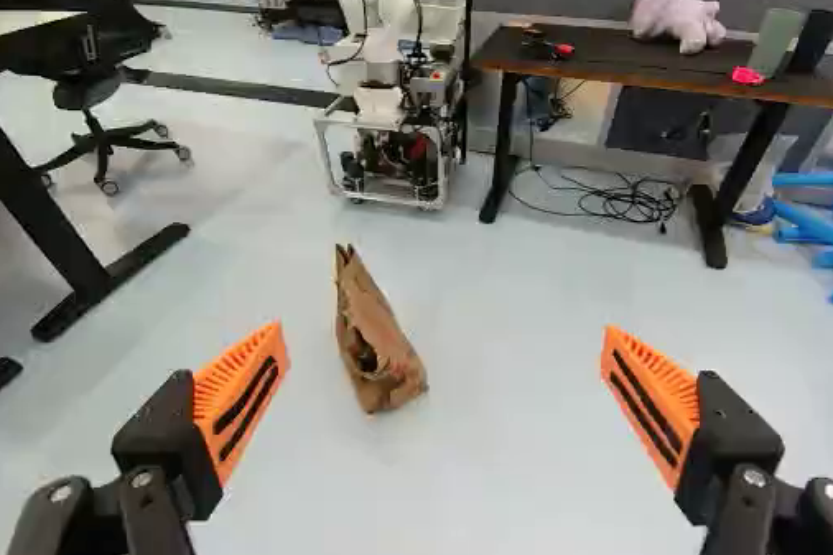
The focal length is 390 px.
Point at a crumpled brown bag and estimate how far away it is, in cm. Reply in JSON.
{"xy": [376, 341], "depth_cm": 86.1}
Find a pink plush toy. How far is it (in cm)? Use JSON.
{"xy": [677, 15], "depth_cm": 129.0}
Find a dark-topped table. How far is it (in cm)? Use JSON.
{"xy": [639, 66], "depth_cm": 122.6}
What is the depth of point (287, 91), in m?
2.787
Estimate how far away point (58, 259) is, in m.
1.157
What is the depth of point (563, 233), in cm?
160.1
